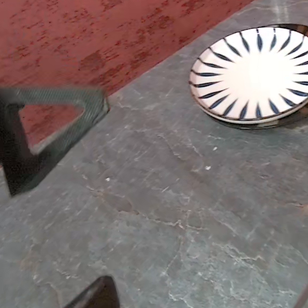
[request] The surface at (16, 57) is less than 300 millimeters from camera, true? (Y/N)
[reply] N
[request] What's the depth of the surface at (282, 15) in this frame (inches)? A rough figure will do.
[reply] Estimated at 25 inches.
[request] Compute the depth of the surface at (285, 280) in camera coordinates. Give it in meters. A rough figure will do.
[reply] Somewhere near 0.35 meters.
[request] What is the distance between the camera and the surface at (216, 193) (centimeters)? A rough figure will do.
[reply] Roughly 45 centimeters.
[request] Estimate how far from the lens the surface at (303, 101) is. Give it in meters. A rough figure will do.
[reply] Depth: 0.44 meters.
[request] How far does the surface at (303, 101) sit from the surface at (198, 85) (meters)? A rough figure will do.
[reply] Approximately 0.16 meters.
